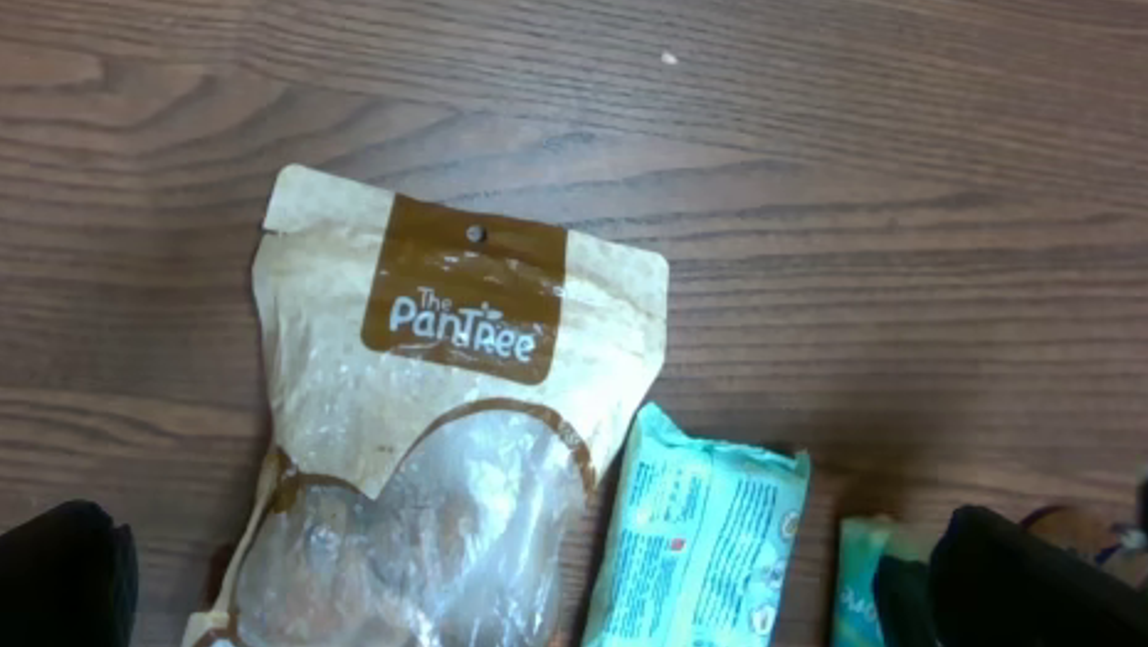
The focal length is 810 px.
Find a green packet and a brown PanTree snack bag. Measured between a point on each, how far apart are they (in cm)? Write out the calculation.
Green packet: pixel (687, 591), depth ~ 30.8 cm
Brown PanTree snack bag: pixel (467, 327), depth ~ 28.7 cm
Offset across the image ~ 13.3 cm
Depth offset = 30.8 - 28.7 = 2.1 cm
Total distance = sqrt(offset across the image**2 + depth offset**2) = sqrt(13.3**2 + 2.1**2) = 13.5 cm
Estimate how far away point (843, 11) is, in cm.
34.3
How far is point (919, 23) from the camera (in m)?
0.35
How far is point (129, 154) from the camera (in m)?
0.29
